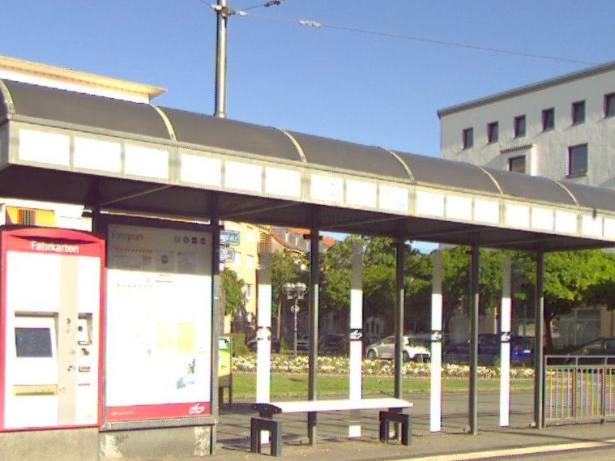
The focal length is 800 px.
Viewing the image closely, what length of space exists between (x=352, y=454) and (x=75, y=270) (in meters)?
3.04

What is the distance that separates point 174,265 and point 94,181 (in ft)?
3.58

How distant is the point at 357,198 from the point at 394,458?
224cm

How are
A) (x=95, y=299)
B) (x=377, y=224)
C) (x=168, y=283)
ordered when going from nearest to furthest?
(x=95, y=299), (x=168, y=283), (x=377, y=224)

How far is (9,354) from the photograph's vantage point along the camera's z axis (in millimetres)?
5898

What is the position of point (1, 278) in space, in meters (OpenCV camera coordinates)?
(-2.36, 0.33, 5.90)

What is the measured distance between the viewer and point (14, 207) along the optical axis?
6511 millimetres

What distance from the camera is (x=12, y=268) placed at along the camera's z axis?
594 cm

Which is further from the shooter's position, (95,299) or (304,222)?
(304,222)

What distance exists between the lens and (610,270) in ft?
148

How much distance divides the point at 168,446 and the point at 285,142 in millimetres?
2908

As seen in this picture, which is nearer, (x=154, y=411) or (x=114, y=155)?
(x=114, y=155)

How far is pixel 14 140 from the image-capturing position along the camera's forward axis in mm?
5192

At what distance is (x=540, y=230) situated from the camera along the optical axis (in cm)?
969

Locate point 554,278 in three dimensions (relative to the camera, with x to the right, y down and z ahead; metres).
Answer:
(12.06, 2.46, 43.03)

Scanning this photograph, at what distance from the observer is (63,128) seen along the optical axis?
5521mm

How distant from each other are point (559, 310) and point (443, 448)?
5069cm

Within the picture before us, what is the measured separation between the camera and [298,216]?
8668mm

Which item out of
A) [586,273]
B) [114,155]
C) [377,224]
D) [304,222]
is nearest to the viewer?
[114,155]

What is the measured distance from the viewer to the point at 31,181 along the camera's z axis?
21.9 feet

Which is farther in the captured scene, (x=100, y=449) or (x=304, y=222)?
(x=304, y=222)

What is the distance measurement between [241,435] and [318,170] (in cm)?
311

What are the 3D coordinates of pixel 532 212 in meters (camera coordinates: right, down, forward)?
(2.28, -0.15, 9.00)
